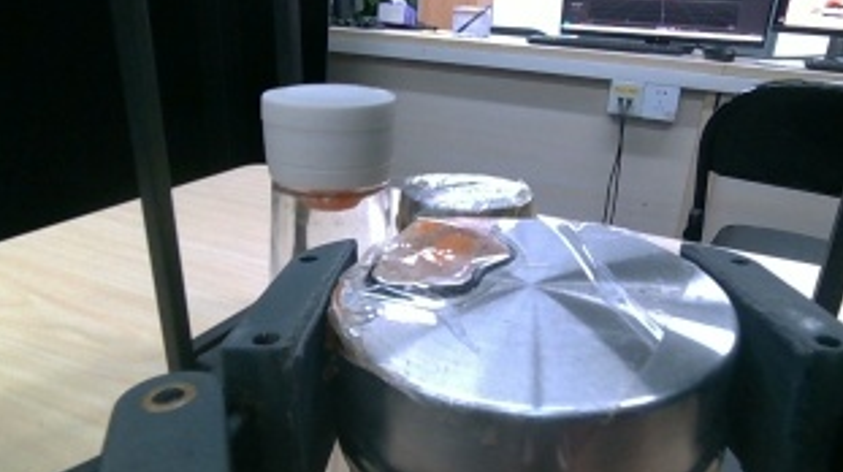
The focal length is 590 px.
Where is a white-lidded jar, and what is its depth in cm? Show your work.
Location: (329, 120)
Opposite edges: (271, 181), (387, 173)
Apparent size = √((387 - 271)² + (181 - 173)²) = 116 px
Real size ≈ 4.6 cm
Depth = focal length · real size / apparent size = 590 · 4.6 / 116 = 23.4 cm
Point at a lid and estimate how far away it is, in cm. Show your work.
Location: (540, 337)
Opposite edges: (342, 387), (725, 387)
Apparent size = 725 - 342 = 383 px
Real size ≈ 4.6 cm
Depth = focal length · real size / apparent size = 590 · 4.6 / 383 = 7.1 cm
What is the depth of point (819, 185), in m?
0.951
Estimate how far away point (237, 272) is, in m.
0.453
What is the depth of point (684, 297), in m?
0.083
